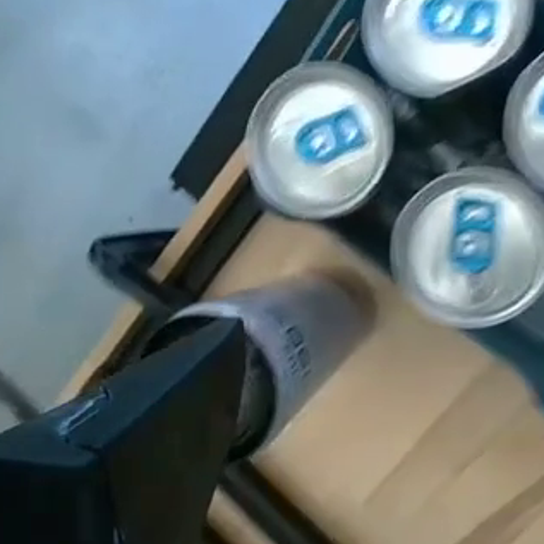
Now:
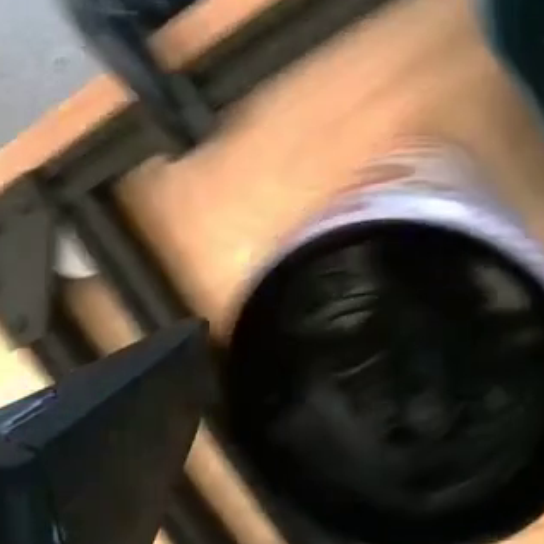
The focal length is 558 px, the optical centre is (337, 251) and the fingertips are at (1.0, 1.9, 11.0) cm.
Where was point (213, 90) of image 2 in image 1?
[190, 283]
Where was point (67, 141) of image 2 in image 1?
[113, 347]
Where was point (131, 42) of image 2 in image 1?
[133, 275]
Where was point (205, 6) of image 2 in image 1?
[176, 238]
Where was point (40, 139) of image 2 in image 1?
[100, 350]
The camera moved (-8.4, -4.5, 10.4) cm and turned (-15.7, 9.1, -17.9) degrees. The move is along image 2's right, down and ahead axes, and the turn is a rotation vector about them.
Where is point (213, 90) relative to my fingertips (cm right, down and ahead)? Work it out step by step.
Match in image 1: (190, 283)
Lens distortion: small
Without the rotation = (190, 283) rotated by (15.7, -9.1, 17.9) degrees = (106, 61)
Parallax in x = 106 - 213 = -107 px
Pixels from centre = 106 - 337 = -231 px
Depth = (focal length * move right - pixels from centre * move ahead) / parallax = (558 * (-8.4) - (-231) * 10.4) / (-107) = (-4687.2 - (-2402.4)) / (-107) = -2284.8 / (-107) = 21.4 cm
Right of the camera = (x - centre x) * depth / focal length = (213 - 337) * 21.4 / 558 = -4.8 cm
Down from the camera = (y - centre y) * depth / focal length = (90 - 251) * 21.4 / 558 = -6.2 cm
From the fingertips = (right, down, depth) - fingertips = (-4.8, -6.2, 21.4) - (1.0, 1.9, 11.0) = (-5.8, -8.1, 10.4) cm
Is that point where the fingertips would close? no
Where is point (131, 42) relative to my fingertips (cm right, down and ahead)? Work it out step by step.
Match in image 1: (133, 275)
Lens distortion: small
Without the rotation = (133, 275) rotated by (15.7, -9.1, 17.9) degrees = (43, 30)
Parallax in x = 43 - 131 = -88 px
Pixels from centre = 43 - 337 = -294 px
Depth = (focal length * move right - pixels from centre * move ahead) / parallax = (558 * (-8.4) - (-294) * 10.4) / (-88) = (-4687.2 - (-3057.6)) / (-88) = -1629.6 / (-88) = 18.5 cm
Right of the camera = (x - centre x) * depth / focal length = (131 - 337) * 18.5 / 558 = -6.8 cm
Down from the camera = (y - centre y) * depth / focal length = (42 - 251) * 18.5 / 558 = -6.9 cm
From the fingertips = (right, down, depth) - fingertips = (-6.8, -6.9, 18.5) - (1.0, 1.9, 11.0) = (-7.8, -8.8, 7.5) cm
Is that point where the fingertips would close? no
